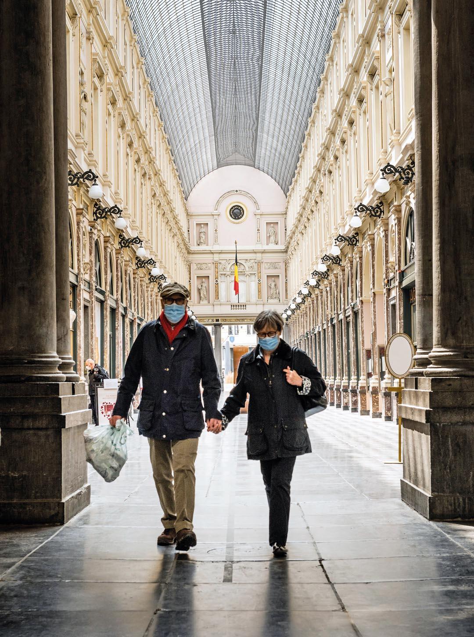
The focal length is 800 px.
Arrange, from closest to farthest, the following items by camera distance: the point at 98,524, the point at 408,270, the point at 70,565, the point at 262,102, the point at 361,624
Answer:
the point at 361,624, the point at 70,565, the point at 98,524, the point at 408,270, the point at 262,102

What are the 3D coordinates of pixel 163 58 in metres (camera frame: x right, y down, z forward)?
(-3.81, -13.50, 41.62)

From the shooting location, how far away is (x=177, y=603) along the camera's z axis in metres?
4.30

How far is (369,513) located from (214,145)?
58.3 meters

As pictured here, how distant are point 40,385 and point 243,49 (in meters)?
43.7

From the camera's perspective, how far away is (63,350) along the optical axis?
8062 millimetres

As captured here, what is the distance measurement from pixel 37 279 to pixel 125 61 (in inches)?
1011

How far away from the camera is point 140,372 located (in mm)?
5961

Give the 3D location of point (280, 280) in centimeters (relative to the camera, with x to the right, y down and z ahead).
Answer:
(333, -289, 6184)

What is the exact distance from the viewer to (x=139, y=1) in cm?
3350

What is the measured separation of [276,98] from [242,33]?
6.70 m

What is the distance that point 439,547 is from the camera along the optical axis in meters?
5.49

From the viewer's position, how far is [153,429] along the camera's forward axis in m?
5.62

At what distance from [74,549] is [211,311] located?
55058mm

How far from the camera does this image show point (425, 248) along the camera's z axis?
7695 mm

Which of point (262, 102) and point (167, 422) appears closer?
point (167, 422)

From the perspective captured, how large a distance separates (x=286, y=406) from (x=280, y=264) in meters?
56.9

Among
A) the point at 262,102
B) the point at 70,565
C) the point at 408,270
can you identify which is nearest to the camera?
the point at 70,565

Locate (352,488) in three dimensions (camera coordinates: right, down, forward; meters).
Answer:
(1.23, 1.81, 8.55)

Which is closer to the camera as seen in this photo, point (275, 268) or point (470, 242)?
point (470, 242)

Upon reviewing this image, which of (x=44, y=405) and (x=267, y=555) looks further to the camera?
(x=44, y=405)

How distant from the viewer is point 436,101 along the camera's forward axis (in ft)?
23.5

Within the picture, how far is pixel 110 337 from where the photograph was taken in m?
27.1
